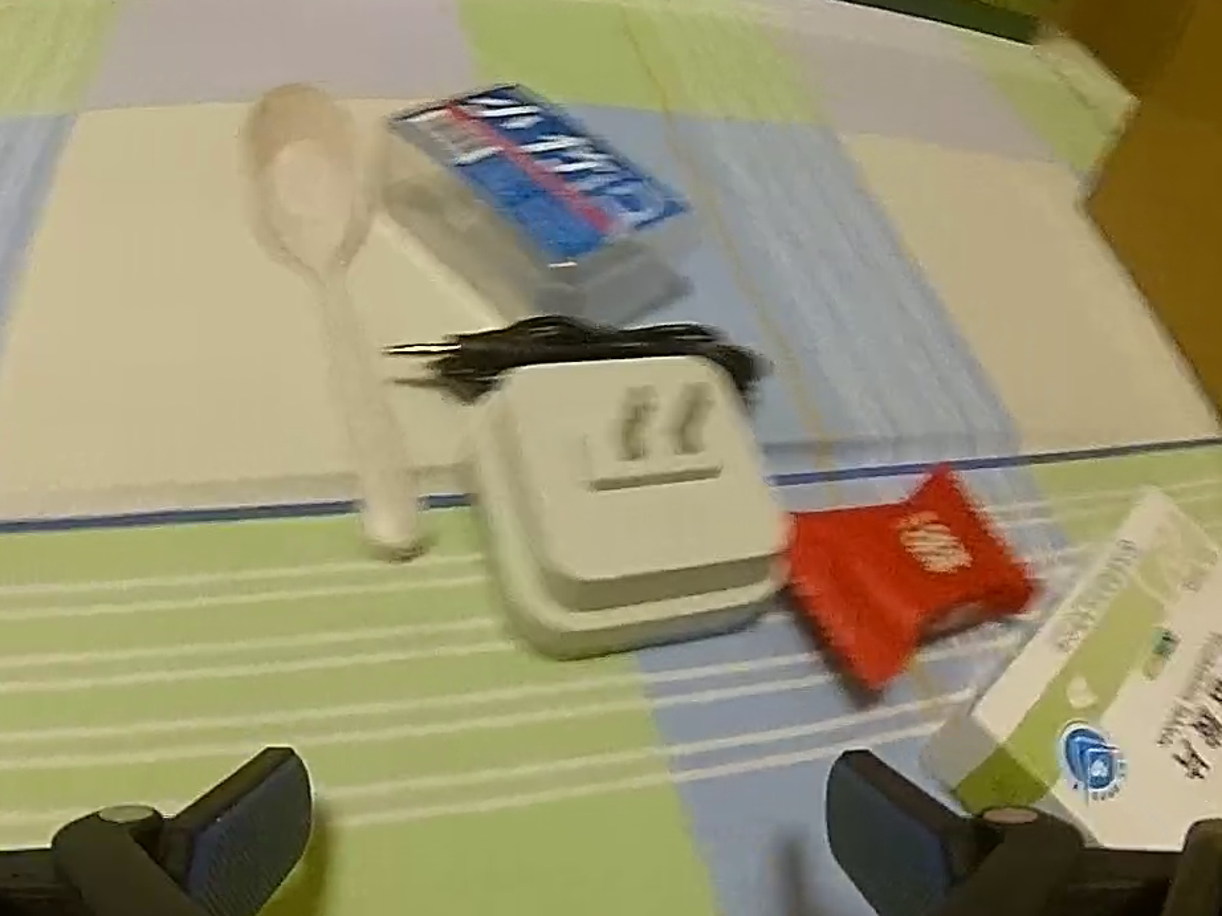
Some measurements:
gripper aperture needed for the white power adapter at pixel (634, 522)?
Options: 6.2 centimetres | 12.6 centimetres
6.2 centimetres
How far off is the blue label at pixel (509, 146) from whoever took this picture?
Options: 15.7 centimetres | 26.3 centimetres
26.3 centimetres
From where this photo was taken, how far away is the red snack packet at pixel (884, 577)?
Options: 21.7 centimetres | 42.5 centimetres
21.7 centimetres
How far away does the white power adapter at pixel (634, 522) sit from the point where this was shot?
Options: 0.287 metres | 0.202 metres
0.202 metres
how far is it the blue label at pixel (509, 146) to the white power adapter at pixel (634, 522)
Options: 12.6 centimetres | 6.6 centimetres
12.6 centimetres
